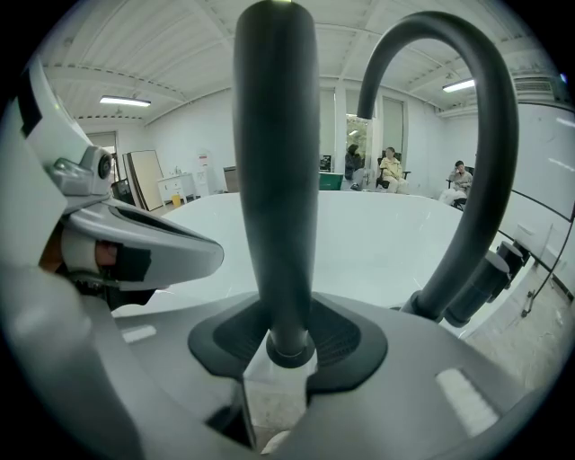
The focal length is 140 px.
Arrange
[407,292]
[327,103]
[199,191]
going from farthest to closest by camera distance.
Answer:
[199,191]
[327,103]
[407,292]

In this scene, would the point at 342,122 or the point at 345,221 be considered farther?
the point at 342,122

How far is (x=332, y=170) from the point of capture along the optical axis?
121.01 inches

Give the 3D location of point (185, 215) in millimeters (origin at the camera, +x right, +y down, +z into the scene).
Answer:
(-496, -59, 562)

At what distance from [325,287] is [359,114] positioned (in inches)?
30.19

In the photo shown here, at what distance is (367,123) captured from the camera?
8.010 ft

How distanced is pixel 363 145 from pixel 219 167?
3543mm

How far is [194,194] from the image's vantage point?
10.972 ft

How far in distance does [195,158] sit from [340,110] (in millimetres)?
3680

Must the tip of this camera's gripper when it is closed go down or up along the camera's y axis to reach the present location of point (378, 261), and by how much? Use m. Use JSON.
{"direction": "down", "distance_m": 0.162}

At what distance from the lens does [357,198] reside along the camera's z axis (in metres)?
0.690

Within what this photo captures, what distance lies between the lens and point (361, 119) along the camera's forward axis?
2.421 m

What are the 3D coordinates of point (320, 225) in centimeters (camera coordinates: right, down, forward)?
(17.4, -0.9, 74.5)

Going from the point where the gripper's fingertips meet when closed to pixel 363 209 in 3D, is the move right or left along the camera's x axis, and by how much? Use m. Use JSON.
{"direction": "right", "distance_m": 0.420}

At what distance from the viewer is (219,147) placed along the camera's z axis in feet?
9.272

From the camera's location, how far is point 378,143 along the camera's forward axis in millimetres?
2478

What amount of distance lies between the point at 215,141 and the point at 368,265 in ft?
12.550

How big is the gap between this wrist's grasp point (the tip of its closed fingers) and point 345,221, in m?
0.702

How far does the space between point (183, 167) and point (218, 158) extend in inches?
46.83

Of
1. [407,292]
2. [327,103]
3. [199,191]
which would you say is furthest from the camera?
[199,191]

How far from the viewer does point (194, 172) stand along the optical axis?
3.108m

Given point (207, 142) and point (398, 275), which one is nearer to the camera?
point (398, 275)

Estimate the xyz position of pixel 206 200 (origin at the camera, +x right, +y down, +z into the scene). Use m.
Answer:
(-0.475, -0.153, 0.706)

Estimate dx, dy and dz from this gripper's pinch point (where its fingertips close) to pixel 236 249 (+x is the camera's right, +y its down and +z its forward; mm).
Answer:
(-292, 72, 642)

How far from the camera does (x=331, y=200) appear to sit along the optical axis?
0.705 metres

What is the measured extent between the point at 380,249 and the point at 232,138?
352.6cm

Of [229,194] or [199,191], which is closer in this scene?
[229,194]
